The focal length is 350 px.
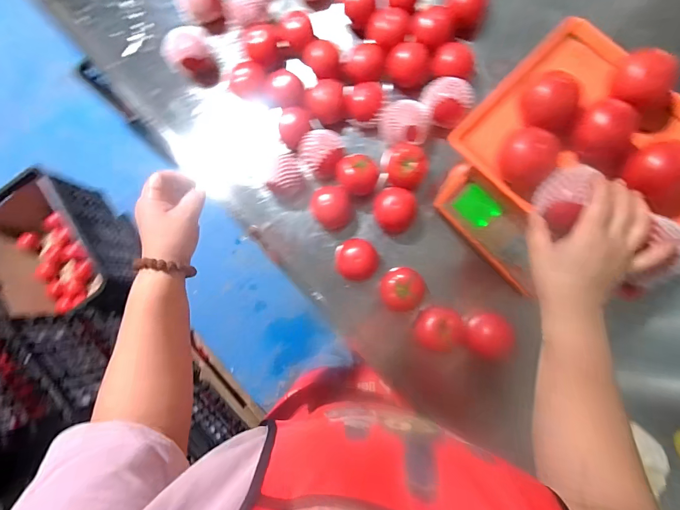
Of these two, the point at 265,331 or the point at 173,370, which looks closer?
the point at 173,370

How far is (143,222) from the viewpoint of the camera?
15.15 inches

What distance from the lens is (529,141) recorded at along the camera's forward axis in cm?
41.8

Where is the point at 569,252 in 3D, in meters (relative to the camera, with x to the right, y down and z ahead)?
(0.235, -0.002, 0.354)

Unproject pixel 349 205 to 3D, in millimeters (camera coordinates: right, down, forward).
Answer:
(16, -81, 569)

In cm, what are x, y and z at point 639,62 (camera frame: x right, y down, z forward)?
(35.0, -22.5, 40.5)

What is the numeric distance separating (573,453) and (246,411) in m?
1.135

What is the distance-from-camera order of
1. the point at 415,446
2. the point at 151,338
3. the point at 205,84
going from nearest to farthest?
the point at 415,446 → the point at 151,338 → the point at 205,84

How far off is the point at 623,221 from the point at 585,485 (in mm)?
256

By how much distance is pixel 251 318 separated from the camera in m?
1.421

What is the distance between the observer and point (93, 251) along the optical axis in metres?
1.152

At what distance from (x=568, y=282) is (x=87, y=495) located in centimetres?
43.5

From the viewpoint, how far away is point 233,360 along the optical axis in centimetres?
140.6

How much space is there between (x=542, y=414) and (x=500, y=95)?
39.0 centimetres

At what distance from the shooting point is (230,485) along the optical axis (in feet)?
0.782

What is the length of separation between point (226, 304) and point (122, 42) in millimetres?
969

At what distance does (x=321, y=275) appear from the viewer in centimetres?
60.5

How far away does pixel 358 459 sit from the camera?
271mm

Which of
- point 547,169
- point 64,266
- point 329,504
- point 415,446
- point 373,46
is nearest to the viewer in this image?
point 329,504

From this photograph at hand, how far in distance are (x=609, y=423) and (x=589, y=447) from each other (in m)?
0.029

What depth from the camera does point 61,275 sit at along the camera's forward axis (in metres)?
1.254

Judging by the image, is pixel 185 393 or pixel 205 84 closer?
pixel 185 393

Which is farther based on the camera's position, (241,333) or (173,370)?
(241,333)
